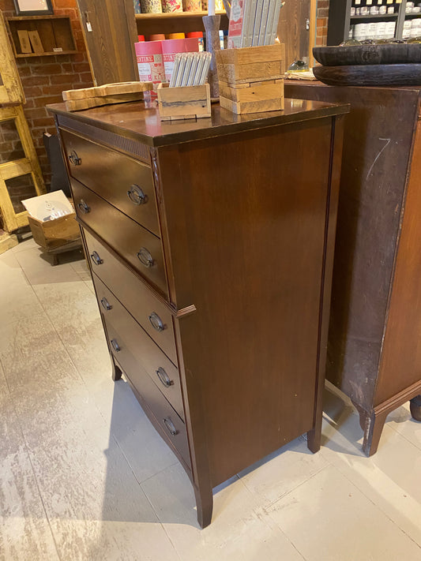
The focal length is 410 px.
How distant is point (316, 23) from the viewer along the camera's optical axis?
13.1ft

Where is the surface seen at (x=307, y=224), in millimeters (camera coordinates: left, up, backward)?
(-242, 140, -1017)

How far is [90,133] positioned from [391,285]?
0.90 meters

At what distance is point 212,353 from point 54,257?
7.48 ft

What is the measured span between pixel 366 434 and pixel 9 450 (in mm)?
1301

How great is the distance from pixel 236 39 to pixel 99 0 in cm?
241

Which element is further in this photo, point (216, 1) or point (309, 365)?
point (216, 1)

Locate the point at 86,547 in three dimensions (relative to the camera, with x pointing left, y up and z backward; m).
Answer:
(0.36, -0.78, -1.20)

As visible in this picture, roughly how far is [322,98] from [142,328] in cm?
83

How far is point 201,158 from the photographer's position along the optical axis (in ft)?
2.60

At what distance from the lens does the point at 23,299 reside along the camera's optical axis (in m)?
2.53

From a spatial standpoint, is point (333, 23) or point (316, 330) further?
point (333, 23)

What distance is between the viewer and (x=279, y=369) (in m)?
1.18

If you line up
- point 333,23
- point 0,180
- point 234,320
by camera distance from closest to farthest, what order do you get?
point 234,320 < point 0,180 < point 333,23

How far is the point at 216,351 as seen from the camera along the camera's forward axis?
102 cm

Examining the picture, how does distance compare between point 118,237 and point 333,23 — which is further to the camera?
point 333,23

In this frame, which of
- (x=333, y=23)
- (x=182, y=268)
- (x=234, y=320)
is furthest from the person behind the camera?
(x=333, y=23)

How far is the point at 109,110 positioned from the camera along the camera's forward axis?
3.69 feet

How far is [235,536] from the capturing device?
1194mm

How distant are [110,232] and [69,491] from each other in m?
0.88

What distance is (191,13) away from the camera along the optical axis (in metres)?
3.11

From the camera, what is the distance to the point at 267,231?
959 mm

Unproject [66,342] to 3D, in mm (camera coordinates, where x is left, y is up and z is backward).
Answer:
(743, -323, -2109)
